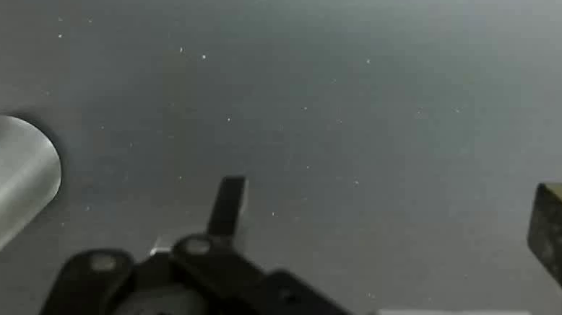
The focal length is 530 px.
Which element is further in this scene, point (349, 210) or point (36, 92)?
point (349, 210)

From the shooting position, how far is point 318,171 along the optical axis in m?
0.501

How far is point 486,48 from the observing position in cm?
47.0

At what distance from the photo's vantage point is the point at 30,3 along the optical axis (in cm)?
44.1

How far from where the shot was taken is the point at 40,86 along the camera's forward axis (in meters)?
0.465

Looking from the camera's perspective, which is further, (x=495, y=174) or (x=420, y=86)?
(x=495, y=174)

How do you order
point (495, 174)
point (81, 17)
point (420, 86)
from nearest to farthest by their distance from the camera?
point (81, 17) < point (420, 86) < point (495, 174)

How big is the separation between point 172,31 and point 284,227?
21.2cm

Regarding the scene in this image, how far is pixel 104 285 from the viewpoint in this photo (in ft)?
0.335

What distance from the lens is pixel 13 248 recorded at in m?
0.514

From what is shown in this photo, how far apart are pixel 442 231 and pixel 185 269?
459 millimetres

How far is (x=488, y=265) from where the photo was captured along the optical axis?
1.783ft

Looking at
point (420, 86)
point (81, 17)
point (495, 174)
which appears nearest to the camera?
point (81, 17)

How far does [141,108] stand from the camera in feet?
1.556

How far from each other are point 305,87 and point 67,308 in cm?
39.3

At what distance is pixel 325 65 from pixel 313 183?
0.370 ft

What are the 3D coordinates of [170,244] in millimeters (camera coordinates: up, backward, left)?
(-84, -518, 107)

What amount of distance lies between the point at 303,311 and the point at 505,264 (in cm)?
51.6

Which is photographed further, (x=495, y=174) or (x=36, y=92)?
(x=495, y=174)

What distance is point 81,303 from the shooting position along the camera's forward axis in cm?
9.7

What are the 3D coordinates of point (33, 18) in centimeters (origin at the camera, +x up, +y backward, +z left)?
(11.7, -44.6, 20.7)

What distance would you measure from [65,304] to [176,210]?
1.365ft

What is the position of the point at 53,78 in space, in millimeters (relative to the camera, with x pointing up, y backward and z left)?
(69, -463, 198)
